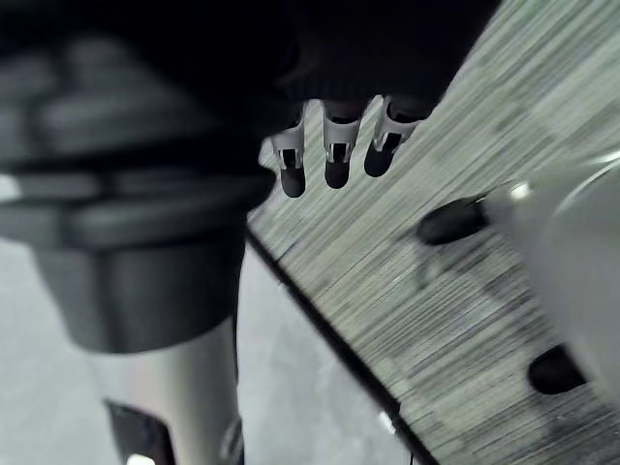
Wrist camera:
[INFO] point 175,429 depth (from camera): 69mm
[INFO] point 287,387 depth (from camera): 471mm
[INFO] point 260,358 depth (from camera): 471mm
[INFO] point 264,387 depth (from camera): 439mm
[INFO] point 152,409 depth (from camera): 66mm
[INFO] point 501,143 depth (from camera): 526mm
